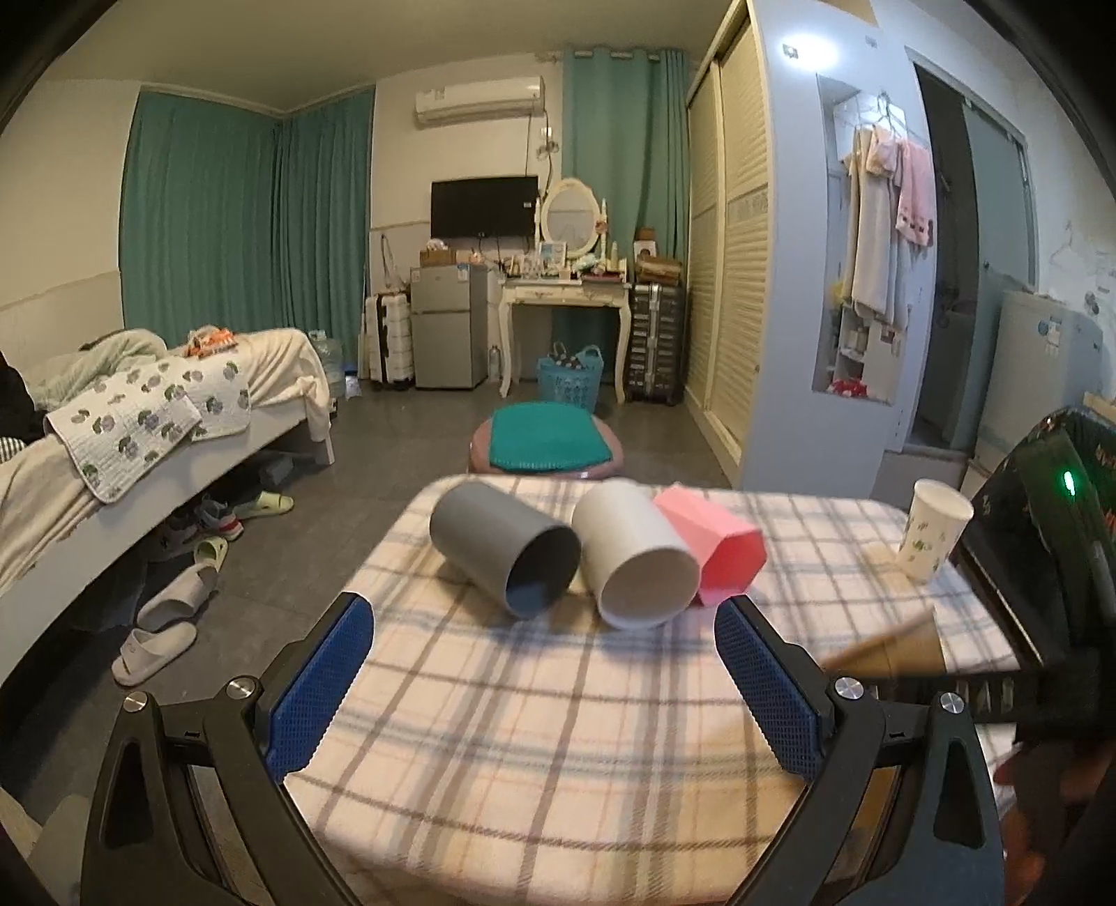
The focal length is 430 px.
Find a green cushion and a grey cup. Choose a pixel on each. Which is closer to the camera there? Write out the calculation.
Green cushion: pixel (532, 435), depth ≈ 71.4 cm
Grey cup: pixel (517, 552), depth ≈ 25.7 cm
Compare the depths: 25.7 < 71.4
Answer: grey cup
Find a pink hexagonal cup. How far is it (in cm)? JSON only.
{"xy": [730, 552], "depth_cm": 27.6}
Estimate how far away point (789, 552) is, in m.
0.347
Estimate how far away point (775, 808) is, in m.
0.145
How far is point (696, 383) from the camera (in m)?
2.270
